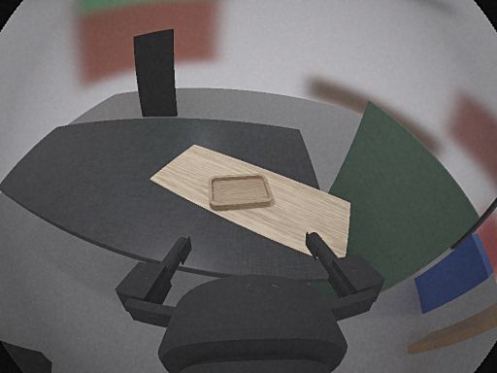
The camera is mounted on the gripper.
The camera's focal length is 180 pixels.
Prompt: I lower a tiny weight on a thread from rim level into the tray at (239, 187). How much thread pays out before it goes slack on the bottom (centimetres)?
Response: 1.2 centimetres

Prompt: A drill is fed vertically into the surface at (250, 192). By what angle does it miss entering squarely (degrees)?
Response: 0 degrees

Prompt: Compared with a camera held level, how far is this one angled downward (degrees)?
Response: 44 degrees

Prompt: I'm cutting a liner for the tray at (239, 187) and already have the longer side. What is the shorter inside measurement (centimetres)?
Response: 8.2 centimetres

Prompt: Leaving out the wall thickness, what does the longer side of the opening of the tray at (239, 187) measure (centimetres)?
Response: 13.1 centimetres

